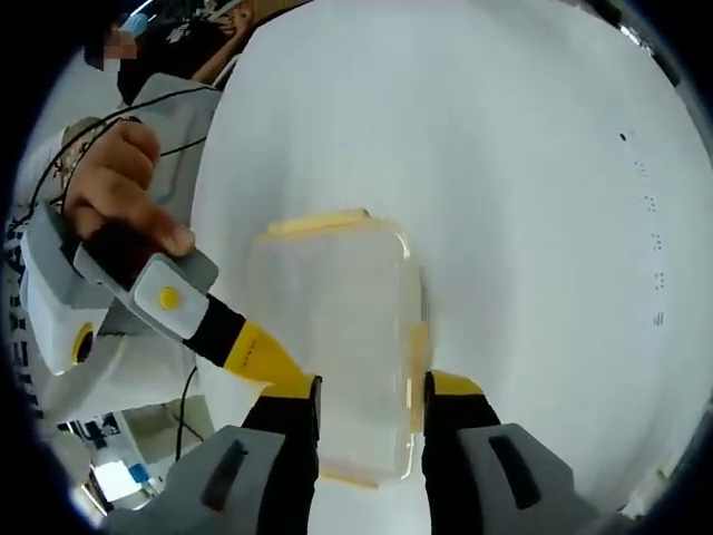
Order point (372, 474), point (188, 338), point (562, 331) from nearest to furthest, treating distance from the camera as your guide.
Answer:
point (188, 338), point (562, 331), point (372, 474)

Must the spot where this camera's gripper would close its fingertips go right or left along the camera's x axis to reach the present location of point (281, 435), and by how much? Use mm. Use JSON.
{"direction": "left", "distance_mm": 39}

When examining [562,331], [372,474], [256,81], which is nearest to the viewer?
[562,331]

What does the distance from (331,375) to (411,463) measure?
12.5 cm

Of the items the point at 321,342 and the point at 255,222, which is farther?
the point at 255,222

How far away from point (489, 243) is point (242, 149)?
11.90 inches

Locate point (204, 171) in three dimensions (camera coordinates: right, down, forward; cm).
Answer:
(-24.5, -15.3, 27.4)

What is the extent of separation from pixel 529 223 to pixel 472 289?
0.074 m

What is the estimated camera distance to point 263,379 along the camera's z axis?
0.099 m

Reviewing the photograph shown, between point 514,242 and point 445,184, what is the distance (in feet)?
0.240

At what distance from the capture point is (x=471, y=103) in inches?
6.61

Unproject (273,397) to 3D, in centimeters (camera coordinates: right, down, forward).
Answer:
(-3.6, 5.0, 7.9)

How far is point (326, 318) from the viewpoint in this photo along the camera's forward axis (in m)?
0.196

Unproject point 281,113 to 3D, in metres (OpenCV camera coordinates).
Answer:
(-0.105, -0.197, 0.232)

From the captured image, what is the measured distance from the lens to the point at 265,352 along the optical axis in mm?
102

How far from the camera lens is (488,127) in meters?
0.164

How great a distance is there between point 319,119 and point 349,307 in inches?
7.79

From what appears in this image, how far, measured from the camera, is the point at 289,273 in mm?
208

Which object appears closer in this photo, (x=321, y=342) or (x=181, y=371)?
(x=321, y=342)

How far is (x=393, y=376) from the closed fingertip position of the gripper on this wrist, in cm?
5.9

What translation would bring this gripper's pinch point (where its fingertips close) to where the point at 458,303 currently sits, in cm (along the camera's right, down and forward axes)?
(6.0, -3.1, 4.4)

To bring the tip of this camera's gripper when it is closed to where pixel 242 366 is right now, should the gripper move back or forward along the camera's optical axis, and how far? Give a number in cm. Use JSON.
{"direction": "back", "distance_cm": 3.5}

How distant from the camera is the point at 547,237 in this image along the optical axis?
5.89 inches

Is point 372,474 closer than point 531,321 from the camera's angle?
No

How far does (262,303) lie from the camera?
0.714ft

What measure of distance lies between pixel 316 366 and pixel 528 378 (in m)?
0.187

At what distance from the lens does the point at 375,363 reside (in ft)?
0.597
